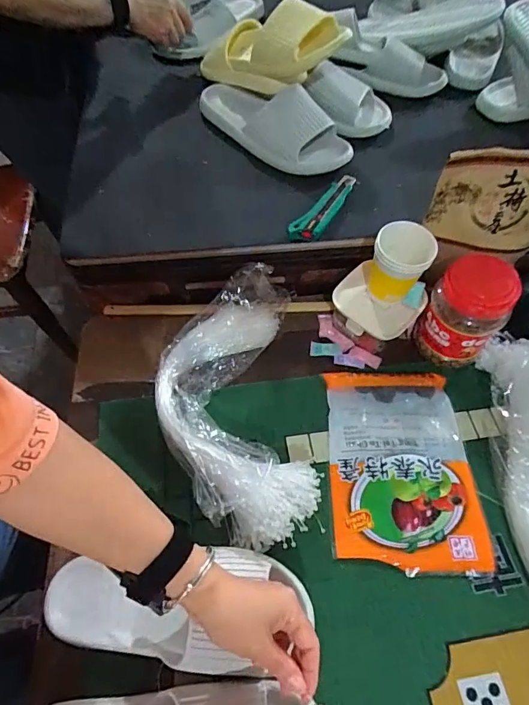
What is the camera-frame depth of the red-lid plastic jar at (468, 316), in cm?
56.4
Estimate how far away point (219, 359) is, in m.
0.501
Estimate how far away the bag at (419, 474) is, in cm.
52.4
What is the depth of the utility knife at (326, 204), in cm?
61.3
